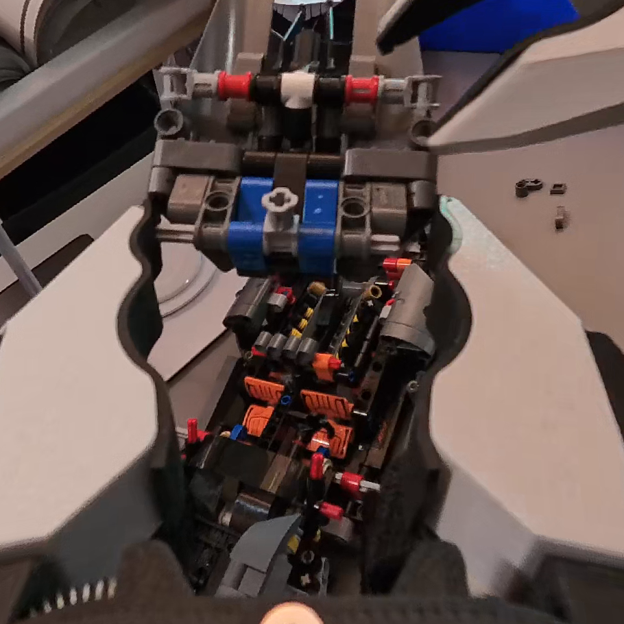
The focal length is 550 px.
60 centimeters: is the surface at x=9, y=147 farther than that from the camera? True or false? False
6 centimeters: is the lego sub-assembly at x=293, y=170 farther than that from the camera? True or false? True
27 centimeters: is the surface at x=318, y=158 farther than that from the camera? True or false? False
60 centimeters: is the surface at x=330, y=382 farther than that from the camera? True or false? False
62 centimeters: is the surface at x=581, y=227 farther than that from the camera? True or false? False
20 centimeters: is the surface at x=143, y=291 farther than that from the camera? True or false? False
